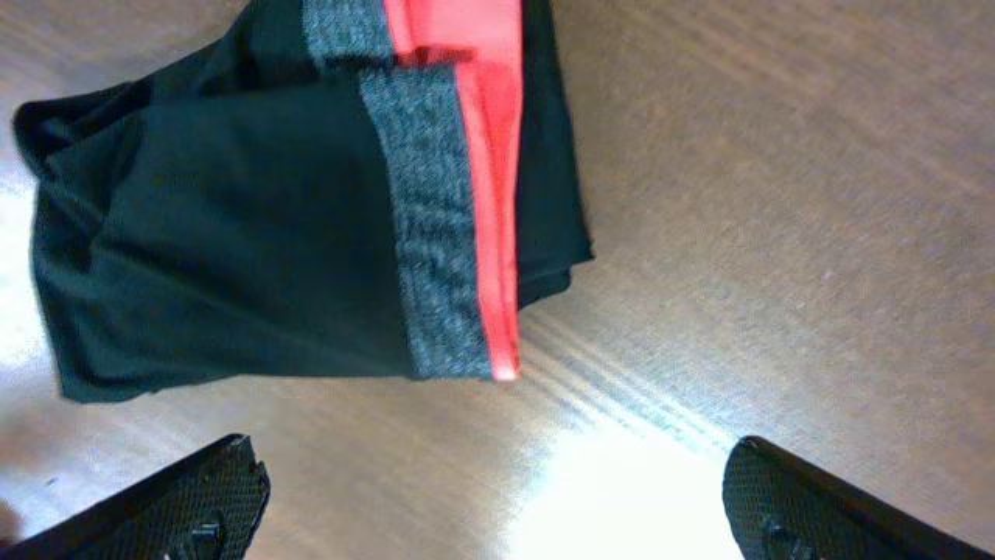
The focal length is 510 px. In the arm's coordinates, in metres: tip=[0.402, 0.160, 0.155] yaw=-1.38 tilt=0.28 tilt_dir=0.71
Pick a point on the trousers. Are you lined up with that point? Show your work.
Trousers: pixel (233, 266)
Where the gripper would land: (539, 292)
Offset right in the picture ~ -0.136 m
Offset up in the picture ~ 0.014 m
Picture right, in the arm's axes = (cos(yaw), sin(yaw)) = (cos(-1.38), sin(-1.38)) = (0.190, -0.982)
Picture up, in the arm's axes = (-sin(yaw), cos(yaw)) = (0.982, 0.190)
Move = offset right * picture right + offset up * picture up = -0.136 * (0.190, -0.982) + 0.014 * (0.982, 0.190) = (-0.012, 0.136) m
Goal = tip + move = (0.402, 0.160) + (-0.012, 0.136) = (0.390, 0.296) m
Distance to move = sqrt((-0.012)**2 + 0.136**2) = 0.137 m
Lined up (within 0.02 m)? 0.137 >= 0.02, so no
